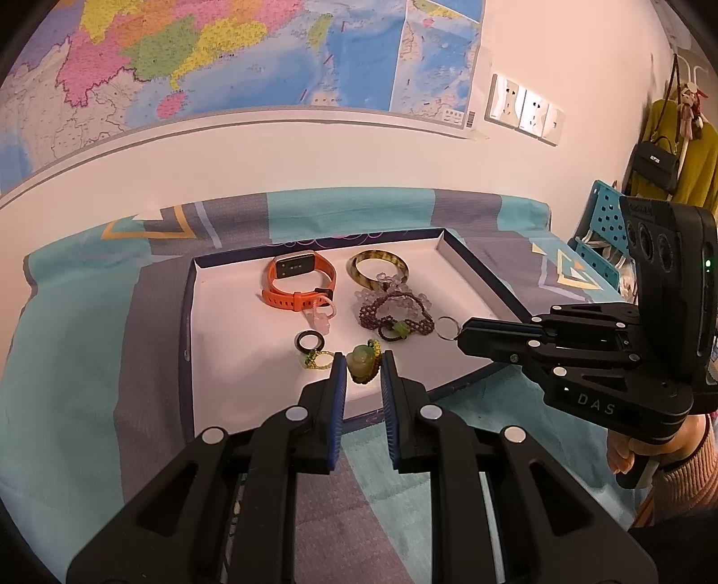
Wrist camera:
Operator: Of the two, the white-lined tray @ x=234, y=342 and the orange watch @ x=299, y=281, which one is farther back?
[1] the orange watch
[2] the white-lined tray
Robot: [1]
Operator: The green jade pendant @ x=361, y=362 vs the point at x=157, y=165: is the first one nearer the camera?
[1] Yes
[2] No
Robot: [1]
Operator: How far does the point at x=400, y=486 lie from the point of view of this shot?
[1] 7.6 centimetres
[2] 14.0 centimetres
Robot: [2]
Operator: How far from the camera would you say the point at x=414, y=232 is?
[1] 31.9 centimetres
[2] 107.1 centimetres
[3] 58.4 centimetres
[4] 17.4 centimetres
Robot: [1]
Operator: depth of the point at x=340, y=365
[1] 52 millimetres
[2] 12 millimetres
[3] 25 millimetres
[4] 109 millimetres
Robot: [4]
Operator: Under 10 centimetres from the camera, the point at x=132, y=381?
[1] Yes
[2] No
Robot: [2]
